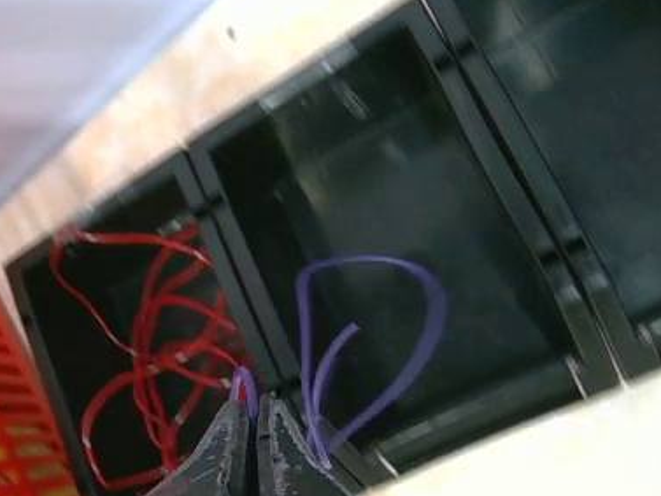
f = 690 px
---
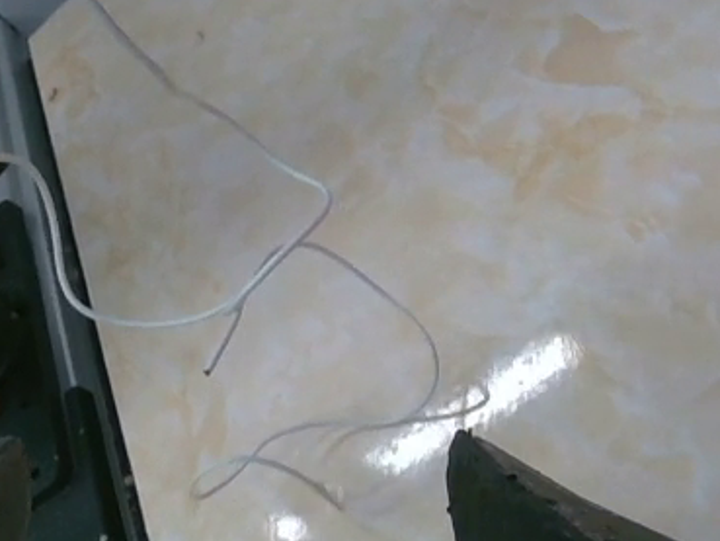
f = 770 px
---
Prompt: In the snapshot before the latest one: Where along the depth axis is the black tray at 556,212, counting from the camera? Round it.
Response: 26 cm

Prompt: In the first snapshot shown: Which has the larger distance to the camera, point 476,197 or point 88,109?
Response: point 88,109

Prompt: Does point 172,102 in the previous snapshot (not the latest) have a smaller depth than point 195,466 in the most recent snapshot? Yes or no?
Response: no

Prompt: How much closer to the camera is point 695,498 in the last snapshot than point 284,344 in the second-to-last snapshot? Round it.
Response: 7 cm

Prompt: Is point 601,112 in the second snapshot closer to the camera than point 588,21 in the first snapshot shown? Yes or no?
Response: yes

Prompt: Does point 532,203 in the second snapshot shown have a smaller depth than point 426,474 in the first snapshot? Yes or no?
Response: yes

